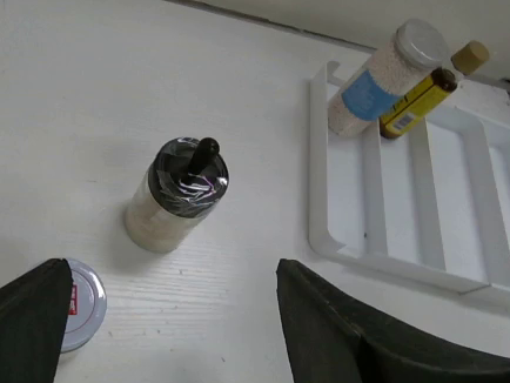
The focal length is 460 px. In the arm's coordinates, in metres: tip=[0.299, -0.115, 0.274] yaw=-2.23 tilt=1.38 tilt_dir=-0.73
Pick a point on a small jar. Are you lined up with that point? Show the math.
Small jar: pixel (416, 49)
Where the gripper would land if it went straight down: (74, 379)
Gap right in the picture ≈ 0.292 m
Gap up in the picture ≈ 0.309 m
Picture right, in the arm's axes = (cos(yaw), sin(yaw)) = (cos(-2.23), sin(-2.23)) = (-0.612, -0.790)
Picture up, in the arm's axes = (-sin(yaw), cos(yaw)) = (0.790, -0.612)
Move = gap right × picture right + gap up × picture up = 0.292 × (-0.612, -0.790) + 0.309 × (0.790, -0.612) = (0.065, -0.420) m
New position = tip + move = (0.299, -0.115) + (0.065, -0.420) = (0.364, -0.535) m
Length of the move = √(0.065² + (-0.420)²) = 0.425 m
Lined up (within 0.02 m)? 0.425 ≥ 0.02, so no
